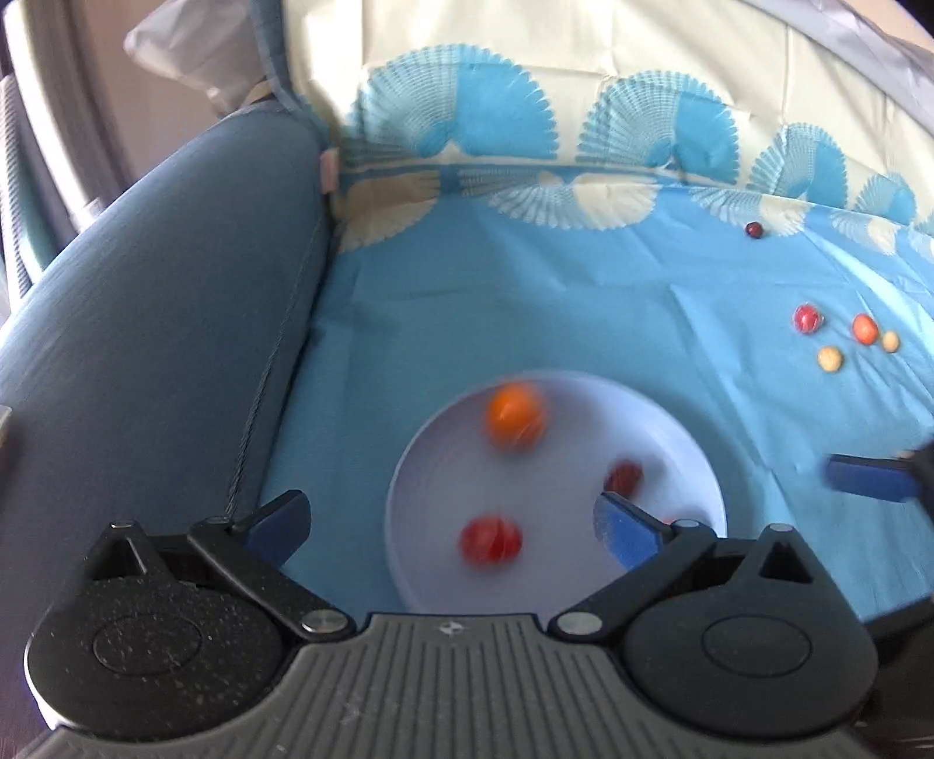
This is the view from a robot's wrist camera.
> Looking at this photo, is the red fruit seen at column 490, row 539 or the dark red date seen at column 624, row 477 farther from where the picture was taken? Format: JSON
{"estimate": "dark red date"}
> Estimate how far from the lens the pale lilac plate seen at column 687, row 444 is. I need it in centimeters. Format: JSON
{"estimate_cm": 24.7}
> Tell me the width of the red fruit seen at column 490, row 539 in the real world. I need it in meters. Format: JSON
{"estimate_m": 0.035}
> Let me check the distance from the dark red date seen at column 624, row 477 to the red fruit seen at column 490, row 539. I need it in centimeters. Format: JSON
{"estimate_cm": 9.6}
